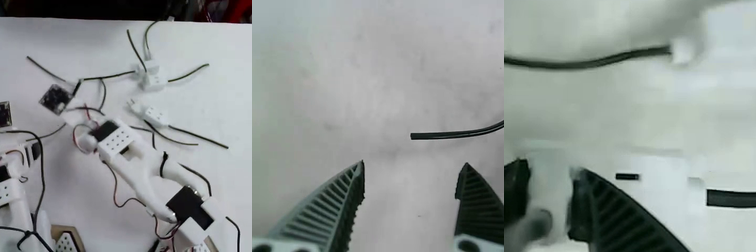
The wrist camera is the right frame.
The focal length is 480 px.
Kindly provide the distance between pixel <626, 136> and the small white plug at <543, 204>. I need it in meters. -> 0.065 m
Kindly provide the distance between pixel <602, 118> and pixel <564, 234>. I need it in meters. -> 0.066 m
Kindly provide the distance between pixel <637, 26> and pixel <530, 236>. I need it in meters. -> 0.100 m
